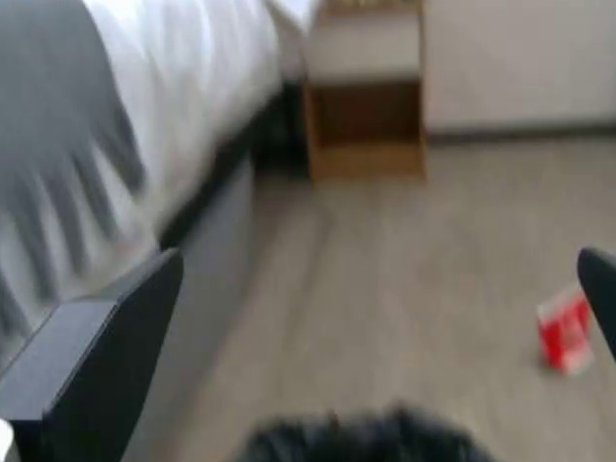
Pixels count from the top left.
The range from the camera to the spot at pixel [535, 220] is 1.3 m.
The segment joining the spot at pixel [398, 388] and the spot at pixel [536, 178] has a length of 1.0 m.
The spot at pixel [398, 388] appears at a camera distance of 0.8 m.
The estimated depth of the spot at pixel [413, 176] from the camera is 1.6 m.
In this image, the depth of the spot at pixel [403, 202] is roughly 1.5 m.
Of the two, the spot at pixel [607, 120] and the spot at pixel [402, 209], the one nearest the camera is the spot at pixel [402, 209].
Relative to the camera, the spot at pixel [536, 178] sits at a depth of 1.5 m.
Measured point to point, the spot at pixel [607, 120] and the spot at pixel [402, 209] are 0.9 m apart.
